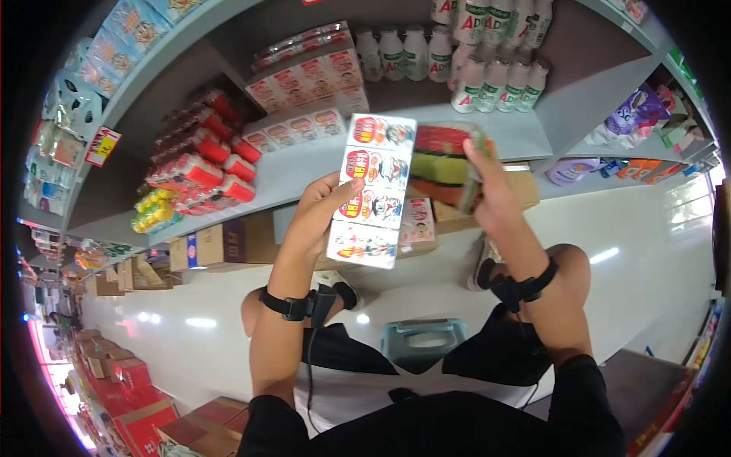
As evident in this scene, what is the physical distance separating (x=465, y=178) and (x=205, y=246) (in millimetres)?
722

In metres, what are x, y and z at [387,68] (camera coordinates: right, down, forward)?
(0.027, -0.366, 0.407)

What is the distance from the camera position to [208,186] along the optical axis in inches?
14.11

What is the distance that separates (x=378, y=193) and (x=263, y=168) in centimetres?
32.6

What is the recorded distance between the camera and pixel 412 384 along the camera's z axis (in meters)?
0.394

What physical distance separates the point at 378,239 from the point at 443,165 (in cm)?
14.2

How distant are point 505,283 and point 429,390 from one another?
0.238 m

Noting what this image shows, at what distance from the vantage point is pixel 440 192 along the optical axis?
0.343 metres

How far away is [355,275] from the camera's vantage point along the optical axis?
3.016ft

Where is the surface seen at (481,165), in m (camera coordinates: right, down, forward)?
(0.139, -0.095, 0.272)

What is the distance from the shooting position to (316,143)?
0.458m

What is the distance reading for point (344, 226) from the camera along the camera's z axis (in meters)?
0.299

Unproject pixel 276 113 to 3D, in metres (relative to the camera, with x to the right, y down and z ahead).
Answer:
(-0.192, -0.243, 0.379)

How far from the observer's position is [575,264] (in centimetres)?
29.1

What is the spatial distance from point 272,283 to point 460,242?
0.722 metres

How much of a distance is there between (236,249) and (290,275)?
1.521 feet

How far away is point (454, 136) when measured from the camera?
0.284m

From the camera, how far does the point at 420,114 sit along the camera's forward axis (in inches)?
16.33
